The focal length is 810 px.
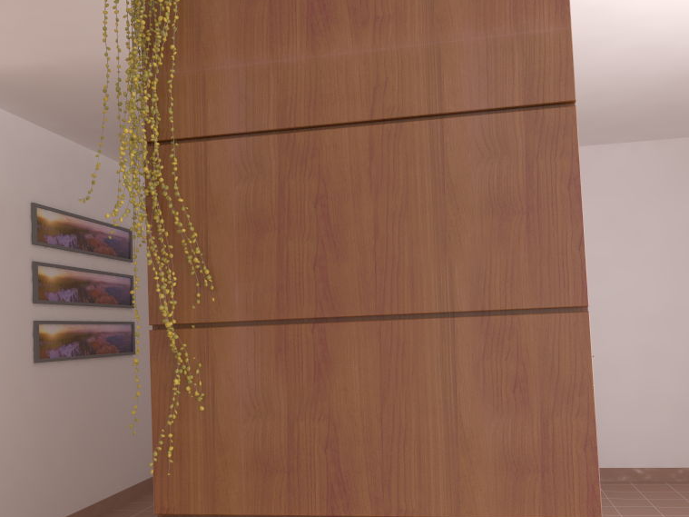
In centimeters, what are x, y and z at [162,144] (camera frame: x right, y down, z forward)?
(-40, -25, 174)

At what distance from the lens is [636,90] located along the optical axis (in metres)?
4.80

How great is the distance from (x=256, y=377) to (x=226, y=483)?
0.23 metres

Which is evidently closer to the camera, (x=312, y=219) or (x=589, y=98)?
(x=312, y=219)

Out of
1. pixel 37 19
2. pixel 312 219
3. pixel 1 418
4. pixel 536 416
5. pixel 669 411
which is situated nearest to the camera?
pixel 536 416

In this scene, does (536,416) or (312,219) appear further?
(312,219)

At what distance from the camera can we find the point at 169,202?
65.4 inches

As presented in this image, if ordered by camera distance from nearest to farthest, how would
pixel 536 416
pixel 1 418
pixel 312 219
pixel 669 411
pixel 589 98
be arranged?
pixel 536 416 < pixel 312 219 < pixel 1 418 < pixel 589 98 < pixel 669 411

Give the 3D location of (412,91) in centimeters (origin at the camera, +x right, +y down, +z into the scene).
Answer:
(14, -34, 166)

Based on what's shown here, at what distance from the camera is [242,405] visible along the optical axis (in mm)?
1659

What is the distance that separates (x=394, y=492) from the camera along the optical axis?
1.60 metres

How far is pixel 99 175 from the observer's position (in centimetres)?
561

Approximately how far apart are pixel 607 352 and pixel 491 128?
4841 millimetres

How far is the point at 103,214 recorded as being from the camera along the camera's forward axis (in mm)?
5641

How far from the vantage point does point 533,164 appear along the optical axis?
5.27 ft

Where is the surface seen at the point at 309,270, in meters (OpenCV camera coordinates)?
(-0.07, 0.02, 1.66)

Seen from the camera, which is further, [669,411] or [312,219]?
[669,411]

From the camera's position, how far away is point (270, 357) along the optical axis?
1658mm

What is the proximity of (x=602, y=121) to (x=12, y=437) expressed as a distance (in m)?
4.18

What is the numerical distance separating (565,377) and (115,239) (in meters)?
4.73

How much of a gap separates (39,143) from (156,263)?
351 centimetres

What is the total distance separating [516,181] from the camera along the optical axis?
1607mm

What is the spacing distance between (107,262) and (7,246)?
49.3 inches
